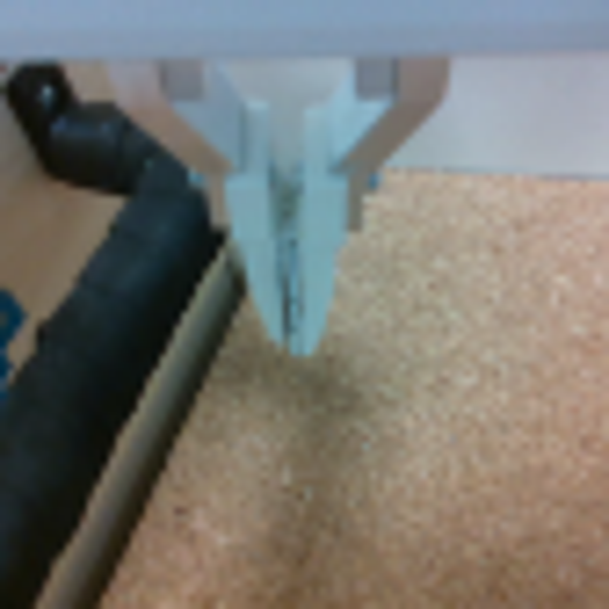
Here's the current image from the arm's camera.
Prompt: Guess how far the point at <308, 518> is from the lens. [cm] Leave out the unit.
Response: 31.6

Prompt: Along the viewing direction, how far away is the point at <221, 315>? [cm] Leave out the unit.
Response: 41.0

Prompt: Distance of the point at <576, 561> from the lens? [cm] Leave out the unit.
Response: 28.4

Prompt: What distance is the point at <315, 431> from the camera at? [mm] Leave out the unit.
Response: 342

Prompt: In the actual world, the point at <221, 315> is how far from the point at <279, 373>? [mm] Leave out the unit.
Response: 61

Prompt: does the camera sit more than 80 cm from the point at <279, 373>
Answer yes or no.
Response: no

